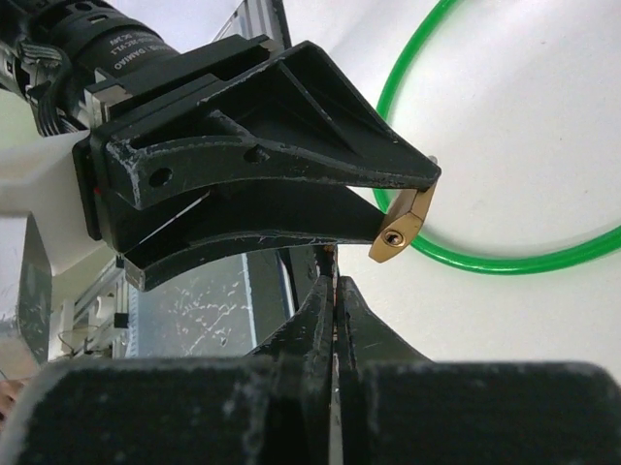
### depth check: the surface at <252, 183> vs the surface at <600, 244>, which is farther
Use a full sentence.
Of the surface at <252, 183> and the surface at <600, 244>, the one with the larger depth is the surface at <600, 244>.

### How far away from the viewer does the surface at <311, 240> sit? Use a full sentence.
The camera is separated from the surface at <311, 240> by 0.19 meters.

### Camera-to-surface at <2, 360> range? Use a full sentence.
The photo places the surface at <2, 360> at a depth of 0.12 meters.

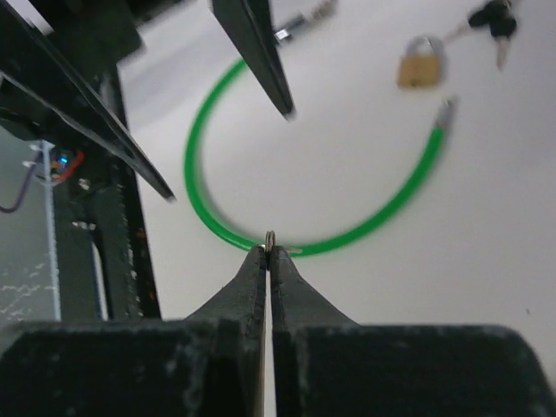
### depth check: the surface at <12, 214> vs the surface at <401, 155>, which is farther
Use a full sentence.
Of the surface at <12, 214> and the surface at <401, 155>, the one with the larger depth is the surface at <12, 214>.

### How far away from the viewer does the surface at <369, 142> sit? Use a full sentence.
The camera is separated from the surface at <369, 142> by 0.40 meters.

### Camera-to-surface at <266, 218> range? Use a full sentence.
The photo places the surface at <266, 218> at a depth of 0.41 meters.

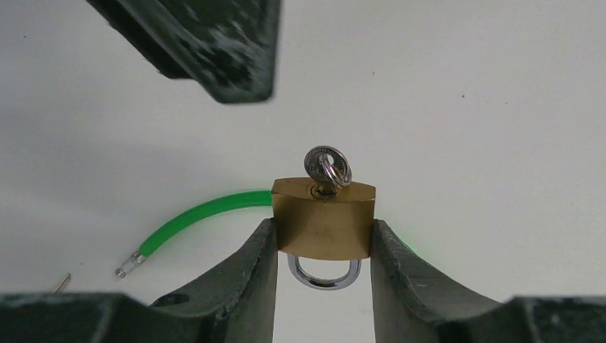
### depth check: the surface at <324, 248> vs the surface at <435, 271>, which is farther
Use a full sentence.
Of the surface at <324, 248> and the surface at <435, 271>, the one with the larger depth is the surface at <324, 248>.

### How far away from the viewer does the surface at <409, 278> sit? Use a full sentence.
The camera is separated from the surface at <409, 278> by 0.09 meters.

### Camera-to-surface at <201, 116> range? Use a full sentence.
The photo places the surface at <201, 116> at a depth of 0.31 meters.

